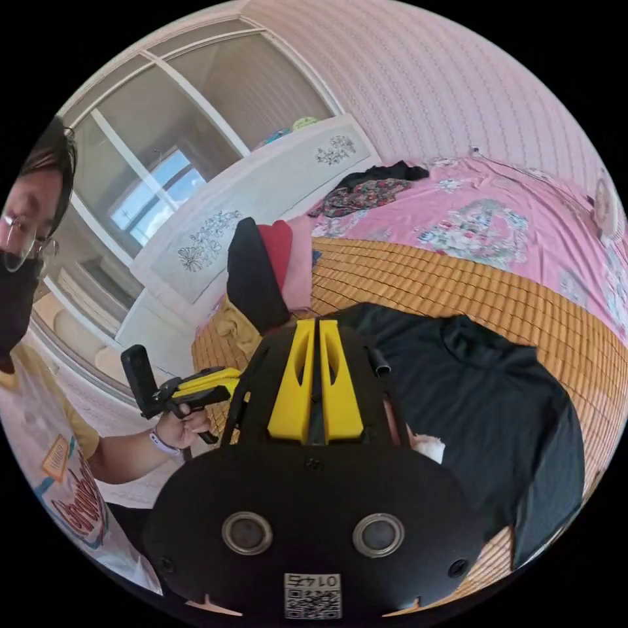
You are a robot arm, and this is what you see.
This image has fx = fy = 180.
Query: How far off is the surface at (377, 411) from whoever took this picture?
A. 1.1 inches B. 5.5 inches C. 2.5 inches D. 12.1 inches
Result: C
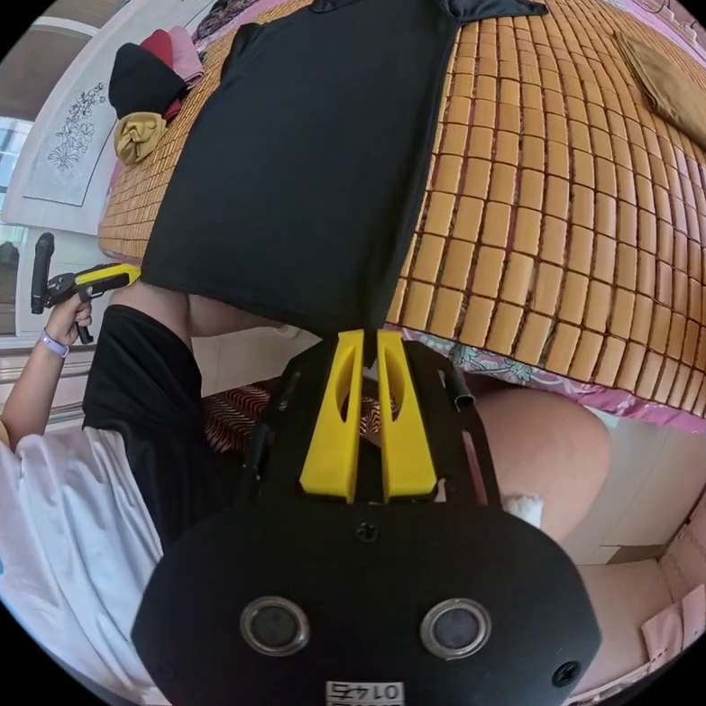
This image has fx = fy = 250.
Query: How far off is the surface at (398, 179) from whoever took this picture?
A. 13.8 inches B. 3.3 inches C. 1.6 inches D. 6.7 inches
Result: D
